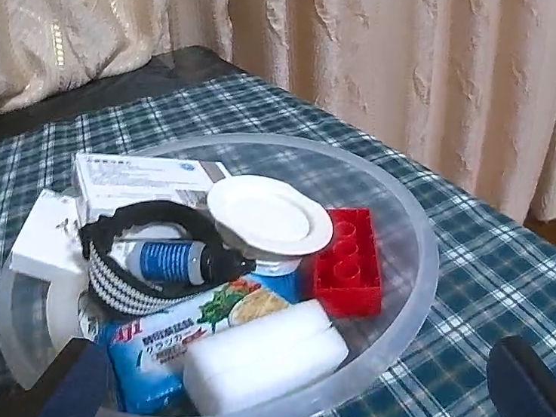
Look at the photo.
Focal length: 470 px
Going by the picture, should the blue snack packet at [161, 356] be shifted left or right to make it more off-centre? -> Left.
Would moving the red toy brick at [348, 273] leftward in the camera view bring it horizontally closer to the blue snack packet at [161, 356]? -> Yes.
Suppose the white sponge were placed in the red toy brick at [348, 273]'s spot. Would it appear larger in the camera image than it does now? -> No.
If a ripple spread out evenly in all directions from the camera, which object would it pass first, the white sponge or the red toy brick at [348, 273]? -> The white sponge.
